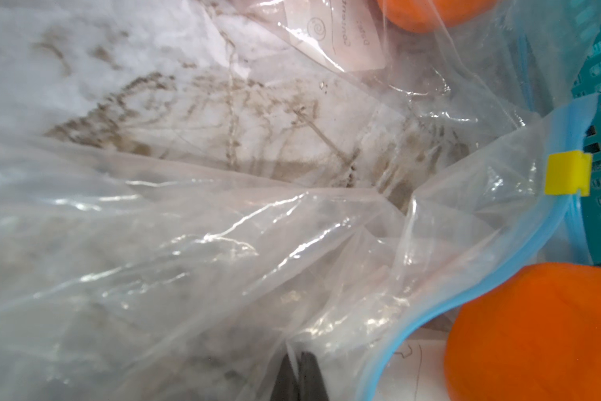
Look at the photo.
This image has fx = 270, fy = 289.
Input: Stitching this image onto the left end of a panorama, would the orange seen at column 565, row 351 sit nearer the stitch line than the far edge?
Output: yes
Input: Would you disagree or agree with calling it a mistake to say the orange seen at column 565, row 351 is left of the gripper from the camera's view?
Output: agree
